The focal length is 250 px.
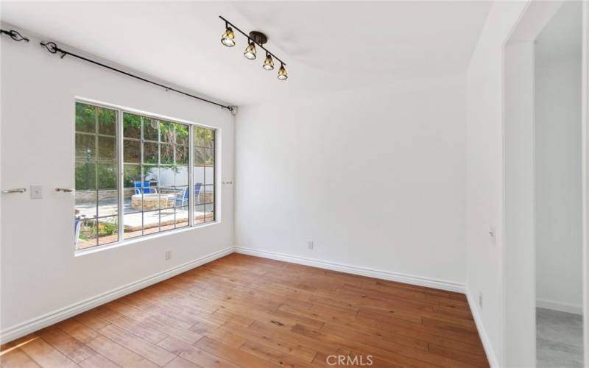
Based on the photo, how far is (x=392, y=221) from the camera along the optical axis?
10.7ft

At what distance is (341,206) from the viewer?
3.56m

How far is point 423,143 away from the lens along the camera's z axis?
3.08 metres

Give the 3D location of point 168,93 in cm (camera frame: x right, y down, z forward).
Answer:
(-165, -119, 328)

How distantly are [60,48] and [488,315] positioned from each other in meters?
4.31

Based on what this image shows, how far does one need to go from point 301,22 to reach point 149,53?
1.57 m

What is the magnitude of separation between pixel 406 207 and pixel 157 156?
11.0ft

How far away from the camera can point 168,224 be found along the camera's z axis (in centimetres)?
352

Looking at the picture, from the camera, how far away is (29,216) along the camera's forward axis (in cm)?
215

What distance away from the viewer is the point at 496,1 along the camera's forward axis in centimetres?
167

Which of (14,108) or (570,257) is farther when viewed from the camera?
(570,257)

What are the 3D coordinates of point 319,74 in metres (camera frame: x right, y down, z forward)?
(0.30, -1.31, 2.98)

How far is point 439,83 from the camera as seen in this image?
9.84 feet

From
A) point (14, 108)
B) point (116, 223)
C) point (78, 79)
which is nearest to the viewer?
point (14, 108)

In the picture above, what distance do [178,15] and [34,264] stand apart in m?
2.44

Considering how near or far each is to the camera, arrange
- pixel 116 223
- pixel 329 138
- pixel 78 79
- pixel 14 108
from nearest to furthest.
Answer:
pixel 14 108
pixel 78 79
pixel 116 223
pixel 329 138

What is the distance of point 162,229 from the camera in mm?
3426

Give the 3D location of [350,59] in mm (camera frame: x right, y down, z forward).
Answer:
(586, -1297, 2590)

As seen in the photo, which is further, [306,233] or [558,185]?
[306,233]

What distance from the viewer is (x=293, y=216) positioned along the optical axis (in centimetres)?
391

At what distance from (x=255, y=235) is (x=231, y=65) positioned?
265 cm

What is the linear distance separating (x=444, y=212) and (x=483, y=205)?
99cm

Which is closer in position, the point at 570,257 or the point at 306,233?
the point at 570,257
